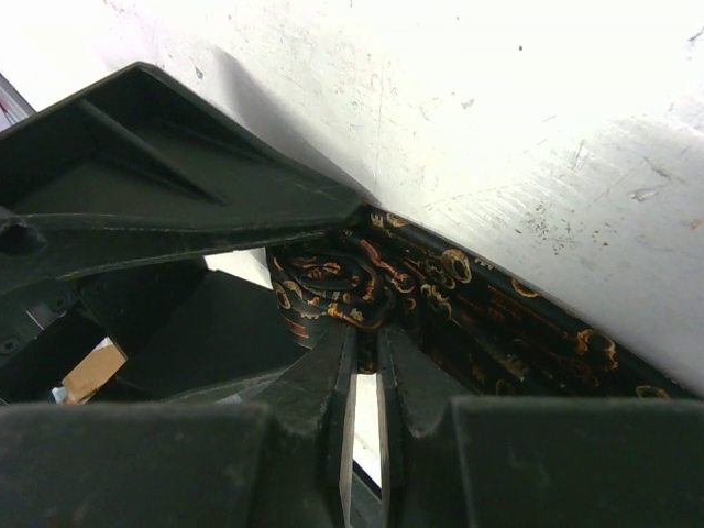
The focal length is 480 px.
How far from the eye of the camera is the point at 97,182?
0.446 ft

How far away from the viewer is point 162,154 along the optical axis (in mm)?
134

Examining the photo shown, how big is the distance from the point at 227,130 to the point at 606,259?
0.109m

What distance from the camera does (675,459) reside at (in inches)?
1.19

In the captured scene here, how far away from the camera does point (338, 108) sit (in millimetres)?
126

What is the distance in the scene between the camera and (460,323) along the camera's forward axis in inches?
5.04

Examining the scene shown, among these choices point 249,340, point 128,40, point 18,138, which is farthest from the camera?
point 128,40

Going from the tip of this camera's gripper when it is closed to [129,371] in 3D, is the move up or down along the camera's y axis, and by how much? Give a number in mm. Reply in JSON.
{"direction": "down", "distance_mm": 22}

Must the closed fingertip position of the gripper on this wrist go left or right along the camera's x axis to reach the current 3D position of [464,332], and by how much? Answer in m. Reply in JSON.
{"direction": "right", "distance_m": 0.025}

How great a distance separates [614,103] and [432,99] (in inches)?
1.50

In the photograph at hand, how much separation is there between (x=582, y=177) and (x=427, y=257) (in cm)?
5.0

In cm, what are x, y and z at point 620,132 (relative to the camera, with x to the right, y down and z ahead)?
(4.3, -2.1, 7.4)

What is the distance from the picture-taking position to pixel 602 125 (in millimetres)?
76

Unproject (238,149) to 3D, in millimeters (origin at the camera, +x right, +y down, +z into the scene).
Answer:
(-34, -34, 145)

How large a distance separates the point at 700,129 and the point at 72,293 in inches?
6.78

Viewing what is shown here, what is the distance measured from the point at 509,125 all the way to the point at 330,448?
0.216 ft

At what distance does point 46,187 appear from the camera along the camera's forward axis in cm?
13.4

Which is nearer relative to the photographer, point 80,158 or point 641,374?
point 641,374

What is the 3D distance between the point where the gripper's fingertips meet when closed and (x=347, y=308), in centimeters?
1.5

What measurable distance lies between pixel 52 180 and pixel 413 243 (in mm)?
101

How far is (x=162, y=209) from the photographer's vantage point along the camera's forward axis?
5.11 inches

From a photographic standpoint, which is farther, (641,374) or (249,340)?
(249,340)

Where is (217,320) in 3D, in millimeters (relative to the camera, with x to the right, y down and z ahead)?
(-54, 23, 196)

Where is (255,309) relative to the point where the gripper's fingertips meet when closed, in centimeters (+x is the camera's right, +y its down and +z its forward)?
(-4.4, 0.1, 4.9)

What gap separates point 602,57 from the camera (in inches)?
2.77

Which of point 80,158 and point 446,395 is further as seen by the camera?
point 80,158

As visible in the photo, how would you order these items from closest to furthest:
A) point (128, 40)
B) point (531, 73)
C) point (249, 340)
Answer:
point (531, 73), point (249, 340), point (128, 40)
